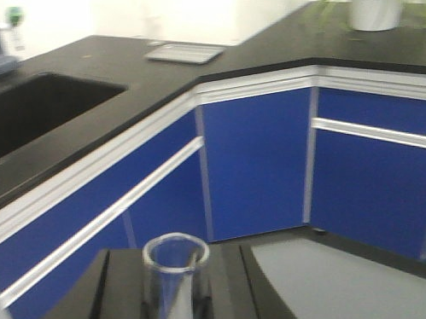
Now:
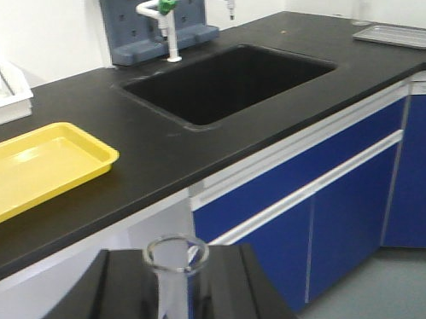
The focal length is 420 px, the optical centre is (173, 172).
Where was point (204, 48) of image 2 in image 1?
[6, 79]
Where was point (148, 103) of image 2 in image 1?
out of view
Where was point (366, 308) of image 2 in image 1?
hidden
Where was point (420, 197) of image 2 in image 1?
[231, 192]
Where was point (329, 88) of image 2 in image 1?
[118, 108]
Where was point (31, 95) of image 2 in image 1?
out of view
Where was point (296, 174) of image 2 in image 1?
[100, 195]
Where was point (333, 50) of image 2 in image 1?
[127, 71]
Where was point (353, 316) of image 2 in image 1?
hidden
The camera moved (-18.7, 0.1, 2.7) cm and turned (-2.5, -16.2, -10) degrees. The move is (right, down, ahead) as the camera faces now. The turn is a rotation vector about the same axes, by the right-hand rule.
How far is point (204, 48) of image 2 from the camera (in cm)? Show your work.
Same point in image 1: (6, 79)
Lens distortion: small
Corrected for the turn = (6, 79) rotated by (2.5, 16.2, 10) degrees = (150, 50)
Disparity in x = 150 - 204 = -54 px
Pixels from centre = 150 - 173 = -23 px
Depth = (focal length * move right - pixels from centre * move ahead) / disparity = (420 * (-18.7) - (-23) * 2.7) / (-54) = (-7854 - (-62.1)) / (-54) = -7791.9 / (-54) = 144.3 cm
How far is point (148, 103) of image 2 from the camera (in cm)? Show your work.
Same point in image 1: out of view, so can't triangulate
Estimated depth ≈ 108.2 cm
